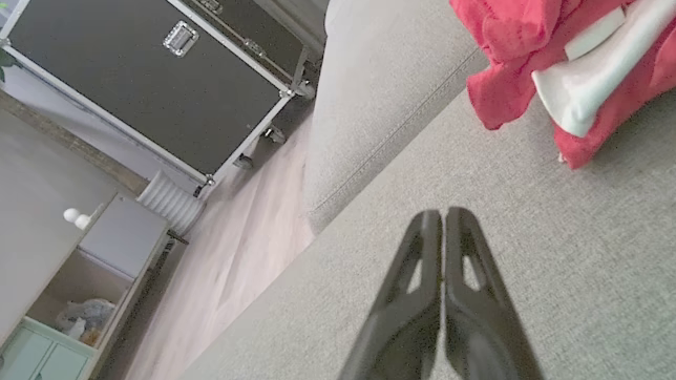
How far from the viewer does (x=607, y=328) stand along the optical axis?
0.162 metres

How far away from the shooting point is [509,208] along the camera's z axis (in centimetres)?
24.3

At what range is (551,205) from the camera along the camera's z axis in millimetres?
219

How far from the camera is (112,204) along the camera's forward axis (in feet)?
10.035

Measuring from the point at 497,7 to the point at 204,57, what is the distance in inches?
100.52

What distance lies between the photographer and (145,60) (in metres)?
2.669

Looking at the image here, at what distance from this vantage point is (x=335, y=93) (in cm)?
82.6

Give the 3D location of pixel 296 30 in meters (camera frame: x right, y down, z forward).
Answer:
(-0.274, -1.089, 3.644)

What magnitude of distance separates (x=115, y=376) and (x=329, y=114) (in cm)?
231.3

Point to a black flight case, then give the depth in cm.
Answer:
(154,49), 264.1 cm

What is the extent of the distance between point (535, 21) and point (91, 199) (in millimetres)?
3643

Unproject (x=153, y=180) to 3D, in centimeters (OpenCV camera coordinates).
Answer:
(-112.2, -6.4, 348.2)

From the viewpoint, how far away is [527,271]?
207 mm

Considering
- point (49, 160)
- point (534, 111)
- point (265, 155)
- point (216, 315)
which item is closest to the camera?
point (534, 111)

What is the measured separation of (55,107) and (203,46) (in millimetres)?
1699

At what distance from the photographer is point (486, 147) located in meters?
0.298

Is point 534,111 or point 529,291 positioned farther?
point 534,111
